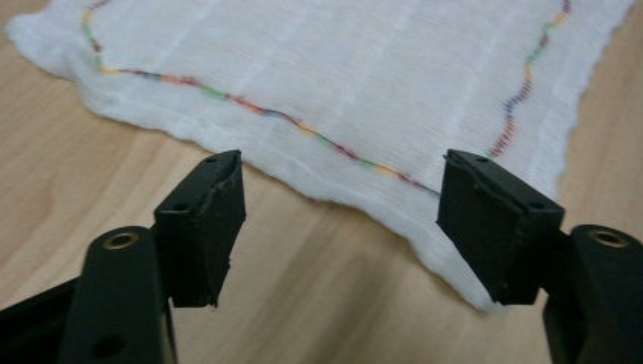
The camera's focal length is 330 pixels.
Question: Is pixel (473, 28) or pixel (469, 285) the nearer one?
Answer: Looks like pixel (469, 285).

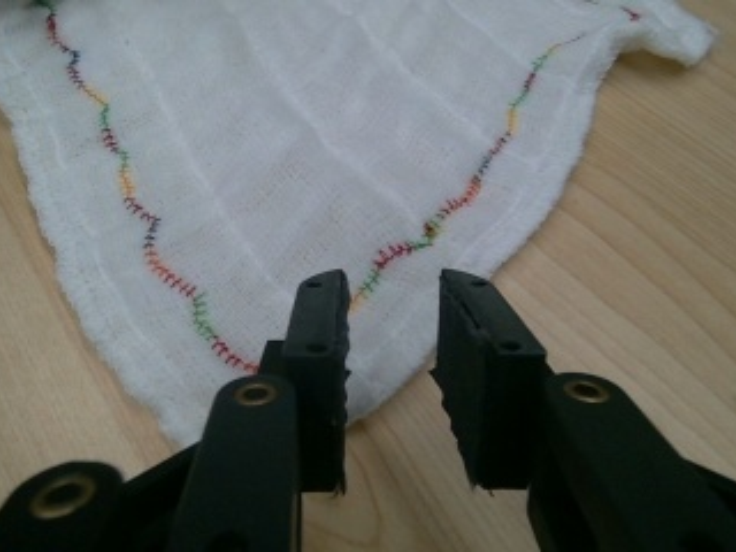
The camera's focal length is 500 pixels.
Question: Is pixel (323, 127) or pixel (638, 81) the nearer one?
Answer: Looks like pixel (323, 127).

